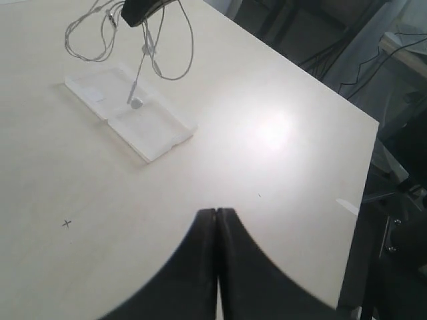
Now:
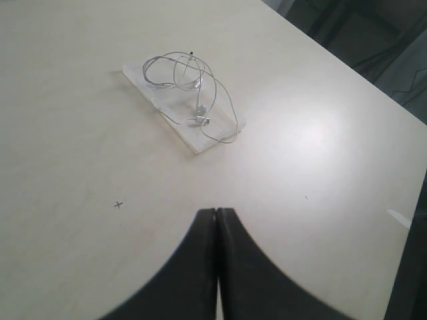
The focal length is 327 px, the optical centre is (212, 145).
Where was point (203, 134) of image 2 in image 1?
[155, 142]
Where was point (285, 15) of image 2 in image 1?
[234, 16]
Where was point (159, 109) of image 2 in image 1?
[107, 119]
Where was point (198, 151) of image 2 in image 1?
[150, 159]
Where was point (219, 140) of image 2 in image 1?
[171, 146]
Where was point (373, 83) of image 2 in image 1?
[323, 77]
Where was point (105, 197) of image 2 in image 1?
[51, 217]
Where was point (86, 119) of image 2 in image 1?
[27, 136]
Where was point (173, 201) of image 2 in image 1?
[126, 213]
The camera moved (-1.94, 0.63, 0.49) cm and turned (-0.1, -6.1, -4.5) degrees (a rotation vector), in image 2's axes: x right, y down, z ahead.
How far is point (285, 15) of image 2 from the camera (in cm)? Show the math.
In image 1: (234, 16)
Lens distortion: small
Without the rotation = (234, 16) rotated by (0.1, 6.1, 4.5) degrees = (280, 17)
Shift in x = 280 − 285 = -5 px, too small to triangulate
Estimated depth ≈ 148.2 cm
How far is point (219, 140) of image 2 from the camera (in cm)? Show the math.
In image 1: (171, 146)
Lens distortion: small
Without the rotation = (171, 146) rotated by (0.1, 6.1, 4.5) degrees = (206, 144)
Shift in x = 206 − 219 = -13 px
Pixels from centre = 206 − 212 = -6 px
Depth = (focal length × move right − pixels from centre × move ahead) / shift = (327 × (-1.94) − (-6) × 0.49) / (-13) = (-634.38 − (-2.94)) / (-13) = -631.44 / (-13) = 48.6 cm
